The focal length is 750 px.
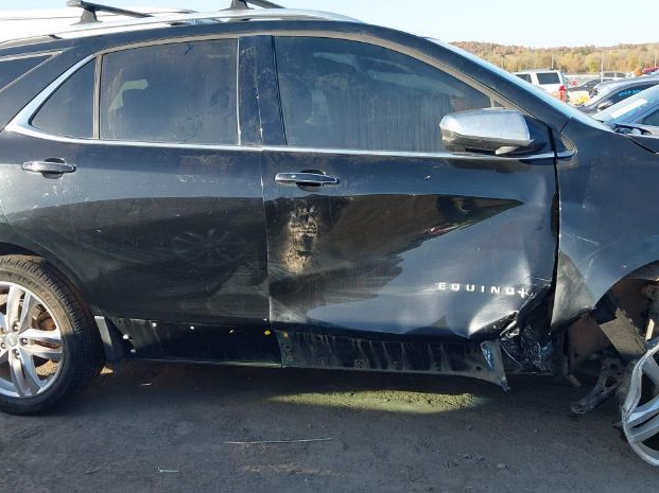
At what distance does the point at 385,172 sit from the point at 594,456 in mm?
1654

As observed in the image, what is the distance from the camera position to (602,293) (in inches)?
127

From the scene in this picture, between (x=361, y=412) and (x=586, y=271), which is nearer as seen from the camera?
(x=586, y=271)

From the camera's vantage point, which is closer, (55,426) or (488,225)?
(488,225)

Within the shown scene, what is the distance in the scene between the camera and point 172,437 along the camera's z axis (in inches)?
149

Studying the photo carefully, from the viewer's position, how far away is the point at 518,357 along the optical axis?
347cm

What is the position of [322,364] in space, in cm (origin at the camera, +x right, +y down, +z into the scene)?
(-4, 57, 366)

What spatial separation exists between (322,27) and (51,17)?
8.48 meters

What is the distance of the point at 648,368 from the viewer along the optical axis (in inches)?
130

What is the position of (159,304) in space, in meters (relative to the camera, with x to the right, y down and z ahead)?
(-0.84, 0.29, 3.77)

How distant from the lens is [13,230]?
3.82 m

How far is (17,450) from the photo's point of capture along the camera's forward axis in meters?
3.68

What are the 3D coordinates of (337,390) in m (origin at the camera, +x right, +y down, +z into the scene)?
(0.05, 0.81, 4.26)

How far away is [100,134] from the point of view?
149 inches

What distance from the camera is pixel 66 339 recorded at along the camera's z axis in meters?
3.88

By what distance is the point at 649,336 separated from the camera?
345cm

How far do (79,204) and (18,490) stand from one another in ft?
4.37

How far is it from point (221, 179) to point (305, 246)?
1.67 ft

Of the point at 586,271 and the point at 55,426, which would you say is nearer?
the point at 586,271

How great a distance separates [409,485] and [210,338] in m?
1.21

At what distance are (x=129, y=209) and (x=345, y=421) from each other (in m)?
1.52
